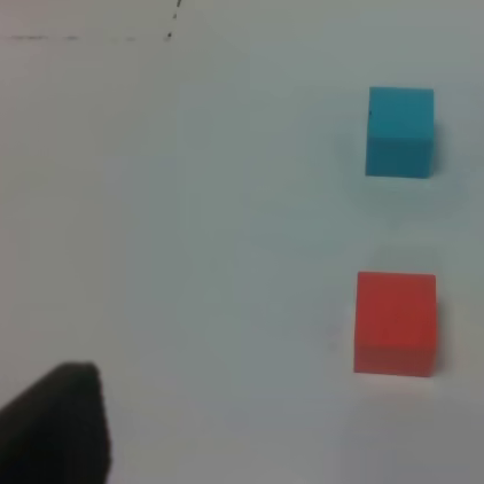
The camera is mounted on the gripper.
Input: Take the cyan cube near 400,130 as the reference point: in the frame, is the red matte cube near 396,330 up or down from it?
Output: down
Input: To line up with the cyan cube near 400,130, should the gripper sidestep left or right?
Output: right
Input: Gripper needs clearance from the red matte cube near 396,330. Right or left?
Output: left
